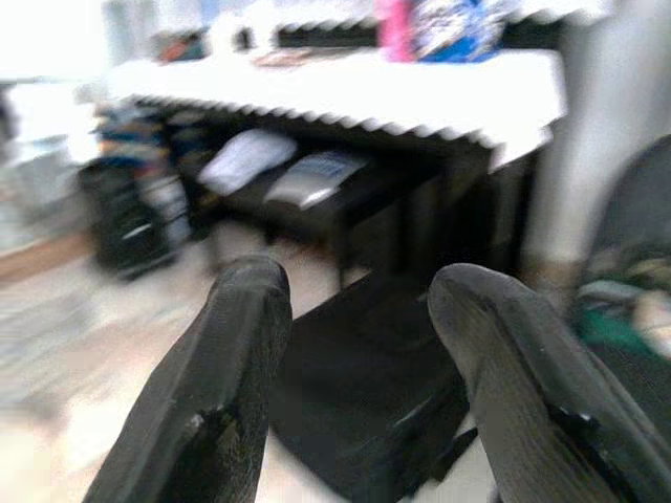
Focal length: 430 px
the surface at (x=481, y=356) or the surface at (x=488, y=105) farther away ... The surface at (x=488, y=105)
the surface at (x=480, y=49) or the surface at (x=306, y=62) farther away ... The surface at (x=306, y=62)
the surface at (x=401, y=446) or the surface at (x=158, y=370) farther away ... The surface at (x=401, y=446)
